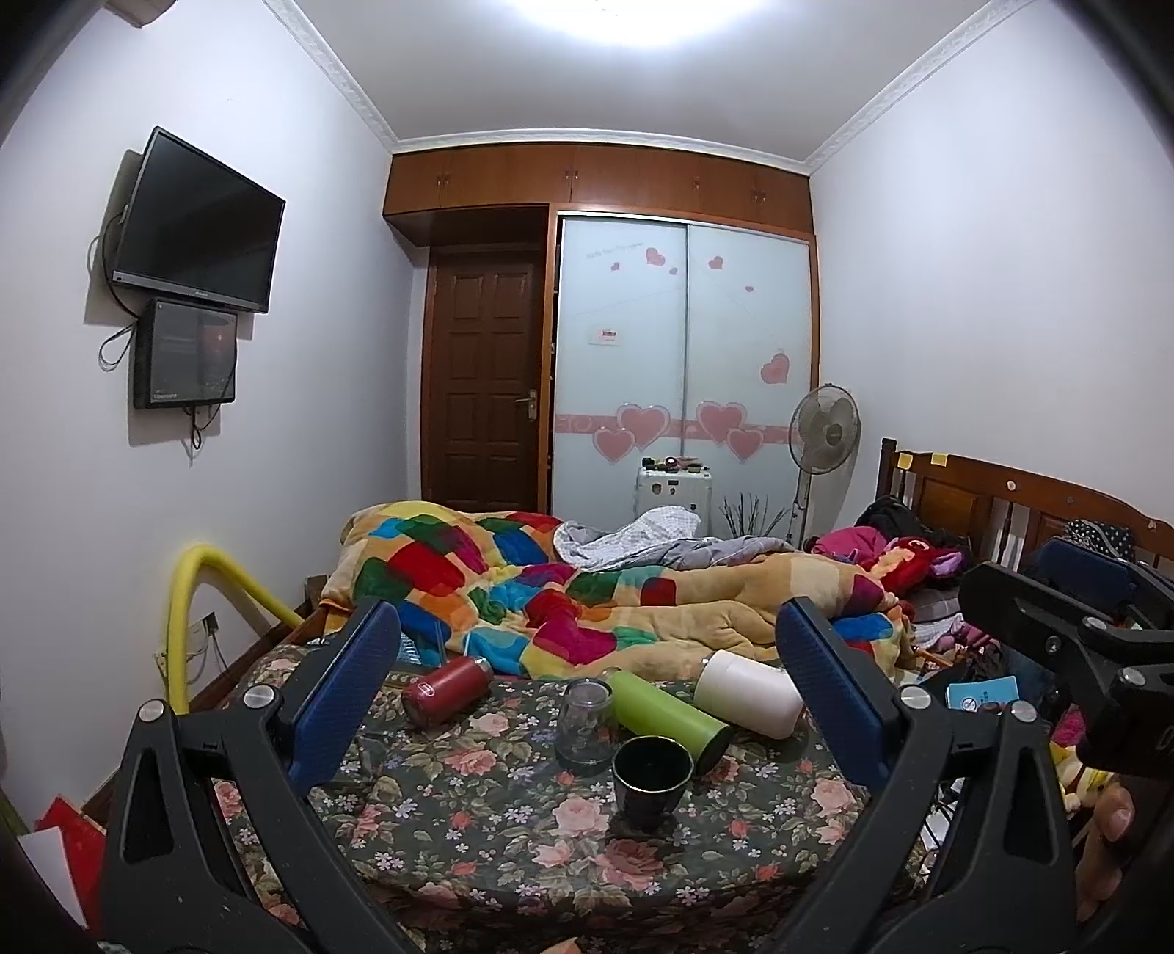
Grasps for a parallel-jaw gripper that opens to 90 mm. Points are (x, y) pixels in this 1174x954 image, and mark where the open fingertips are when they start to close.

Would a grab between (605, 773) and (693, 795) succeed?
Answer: Yes

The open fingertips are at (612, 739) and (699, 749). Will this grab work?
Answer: No

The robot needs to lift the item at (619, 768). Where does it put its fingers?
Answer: [[602, 775], [698, 785]]

